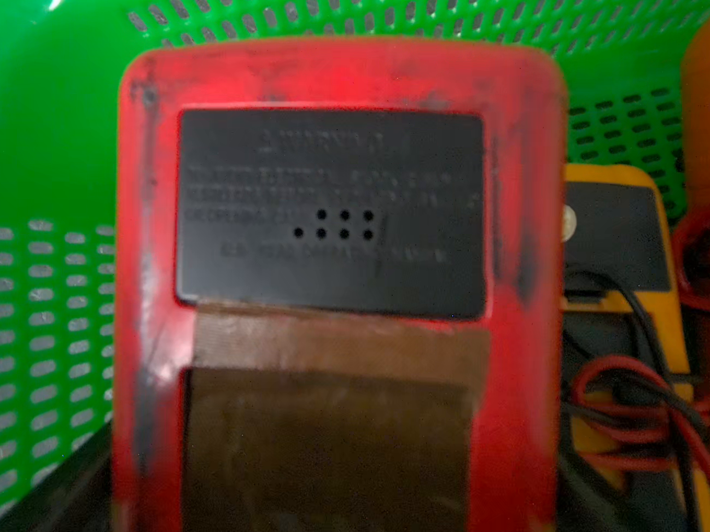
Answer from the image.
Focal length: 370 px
Query: Are my fingertips within 60 mm of the yellow meter at (614, 218)? Yes or no?
Result: no
Query: To get the tool pointing straight at the red multimeter at (336, 226), which way do I go and by how much?
Result: right: 0 mm and up: 61 mm
